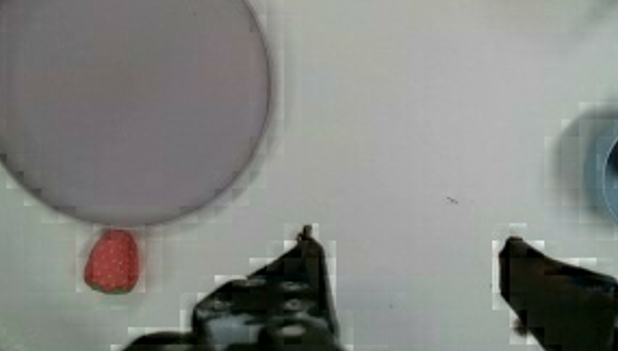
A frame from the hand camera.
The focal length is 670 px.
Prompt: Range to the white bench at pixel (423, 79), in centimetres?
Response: About 56.0 centimetres from the camera.

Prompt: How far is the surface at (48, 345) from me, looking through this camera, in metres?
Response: It's roughly 0.550 metres from the lens.

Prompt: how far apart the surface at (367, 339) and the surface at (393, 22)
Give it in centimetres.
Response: Roughly 26.5 centimetres in a straight line.

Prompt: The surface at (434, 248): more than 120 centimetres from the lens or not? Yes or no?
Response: no

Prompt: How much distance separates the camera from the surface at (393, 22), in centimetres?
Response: The surface at (393, 22) sits about 55.8 centimetres away.

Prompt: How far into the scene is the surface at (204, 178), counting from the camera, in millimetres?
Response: 547 millimetres.

